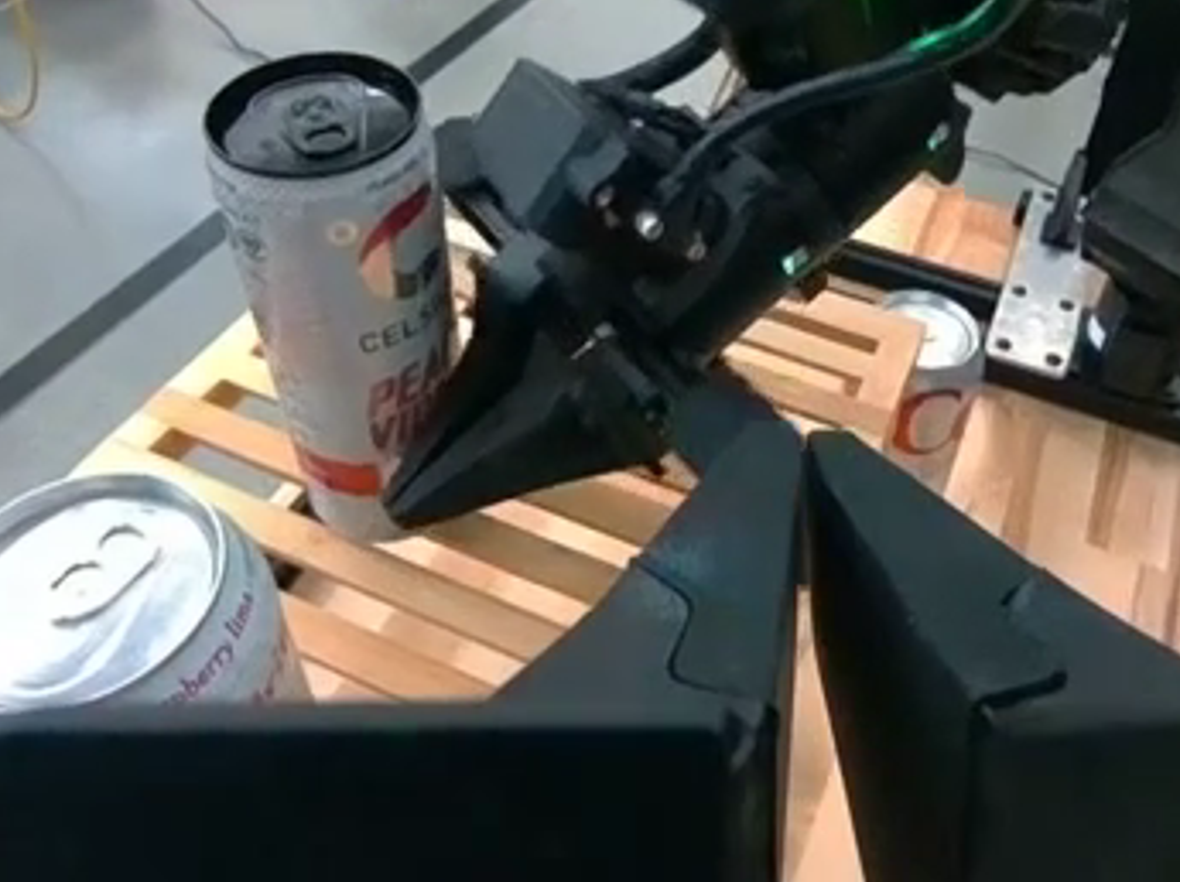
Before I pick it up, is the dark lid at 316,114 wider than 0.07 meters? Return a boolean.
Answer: False
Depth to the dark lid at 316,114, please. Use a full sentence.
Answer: From the lens, the dark lid at 316,114 is about 0.290 meters away.
